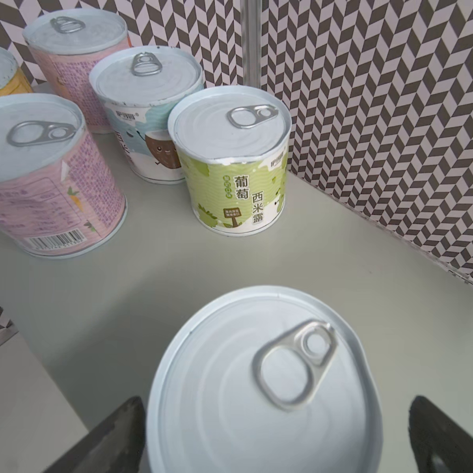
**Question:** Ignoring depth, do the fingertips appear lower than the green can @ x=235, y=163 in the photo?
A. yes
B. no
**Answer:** A. yes

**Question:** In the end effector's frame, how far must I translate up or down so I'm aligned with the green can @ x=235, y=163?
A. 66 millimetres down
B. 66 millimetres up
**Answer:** B. 66 millimetres up

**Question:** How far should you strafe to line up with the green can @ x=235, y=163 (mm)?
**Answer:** 19 millimetres left

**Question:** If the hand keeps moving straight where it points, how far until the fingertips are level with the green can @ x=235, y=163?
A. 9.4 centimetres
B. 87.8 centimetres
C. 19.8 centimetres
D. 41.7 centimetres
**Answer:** A. 9.4 centimetres

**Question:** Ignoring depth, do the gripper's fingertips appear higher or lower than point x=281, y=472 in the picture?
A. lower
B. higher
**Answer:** B. higher

